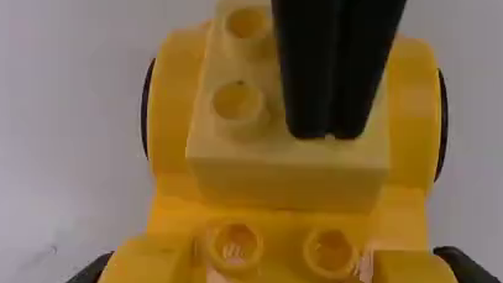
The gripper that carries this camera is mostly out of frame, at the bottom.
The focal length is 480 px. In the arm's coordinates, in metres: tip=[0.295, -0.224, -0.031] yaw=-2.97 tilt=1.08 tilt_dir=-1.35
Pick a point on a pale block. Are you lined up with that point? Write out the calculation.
Pale block: pixel (286, 178)
Going straight down, the gripper lands at: (278, 277)
Offset right in the picture ~ 0.004 m
Offset up in the picture ~ 0.010 m
Picture right, in the arm's axes = (cos(yaw), sin(yaw)) = (cos(-2.97), sin(-2.97)) = (-0.985, -0.171)
Picture up, in the arm's axes = (-sin(yaw), cos(yaw)) = (0.171, -0.985)
Move = offset right * picture right + offset up * picture up = 0.004 * (-0.985, -0.171) + 0.010 * (0.171, -0.985) = (-0.002, -0.011) m
New position = tip + move = (0.295, -0.224) + (-0.002, -0.011) = (0.293, -0.235) m
Distance to move = sqrt((-0.002)**2 + (-0.011)**2) = 0.011 m
Lined up (within 0.02 m)? 0.011 < 0.02, so yes
